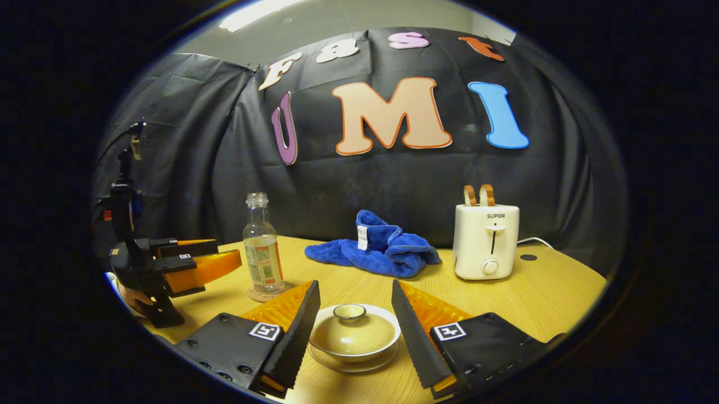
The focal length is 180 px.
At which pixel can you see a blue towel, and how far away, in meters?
(376, 252), 0.440 meters

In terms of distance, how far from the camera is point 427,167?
513mm

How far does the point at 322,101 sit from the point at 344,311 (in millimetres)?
759

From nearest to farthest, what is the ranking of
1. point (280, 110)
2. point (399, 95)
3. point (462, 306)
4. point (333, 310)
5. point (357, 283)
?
point (333, 310), point (462, 306), point (357, 283), point (399, 95), point (280, 110)

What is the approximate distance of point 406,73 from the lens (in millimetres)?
484

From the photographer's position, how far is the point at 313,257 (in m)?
0.477

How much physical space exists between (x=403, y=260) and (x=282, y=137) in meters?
0.704

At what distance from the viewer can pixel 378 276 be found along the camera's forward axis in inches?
14.73

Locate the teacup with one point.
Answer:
(354, 343)

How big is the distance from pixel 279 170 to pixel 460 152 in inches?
27.09

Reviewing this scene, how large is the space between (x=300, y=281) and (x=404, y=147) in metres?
0.509

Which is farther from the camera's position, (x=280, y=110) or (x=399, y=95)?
(x=280, y=110)

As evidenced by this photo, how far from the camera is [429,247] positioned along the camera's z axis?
0.351 meters

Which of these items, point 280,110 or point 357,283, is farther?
point 280,110

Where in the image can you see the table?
(540,298)

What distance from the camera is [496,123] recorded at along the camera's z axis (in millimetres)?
399

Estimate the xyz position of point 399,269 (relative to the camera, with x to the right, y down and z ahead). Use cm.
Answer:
(8.4, 15.1, 35.7)

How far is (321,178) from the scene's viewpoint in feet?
2.116

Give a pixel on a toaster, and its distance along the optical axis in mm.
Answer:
(485,241), 267 mm

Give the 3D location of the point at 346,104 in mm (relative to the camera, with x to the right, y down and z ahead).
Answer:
(-46, -429, 571)

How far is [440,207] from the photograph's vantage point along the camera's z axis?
1.700ft
